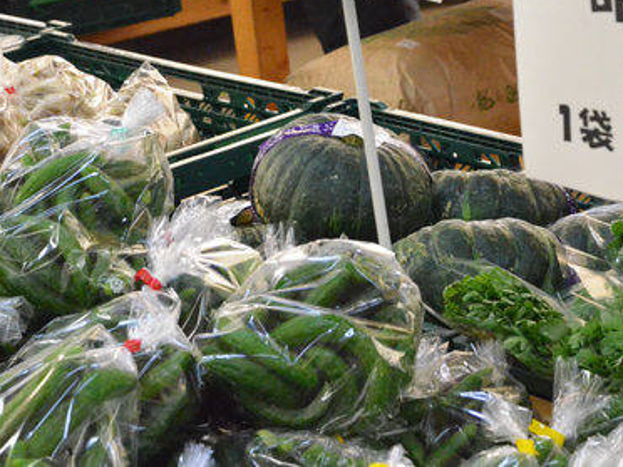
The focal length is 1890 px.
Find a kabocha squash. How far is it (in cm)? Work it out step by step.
Pixel: (339, 181)
Opposite edges: (253, 169), (429, 193)
Size in pixels = √((429 - 253)² + (193 - 169)²) = 178 px
True size ≈ 17.5 cm
Depth = focal length · true size / size in pixels = 1890 · 17.5 / 178 = 185.8 cm
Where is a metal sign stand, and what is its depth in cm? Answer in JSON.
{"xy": [365, 119], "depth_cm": 167.1}
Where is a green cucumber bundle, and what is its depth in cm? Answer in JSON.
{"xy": [66, 216], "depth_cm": 161.8}
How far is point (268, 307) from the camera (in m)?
1.467
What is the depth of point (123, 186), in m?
1.679
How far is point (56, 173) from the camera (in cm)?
165.6
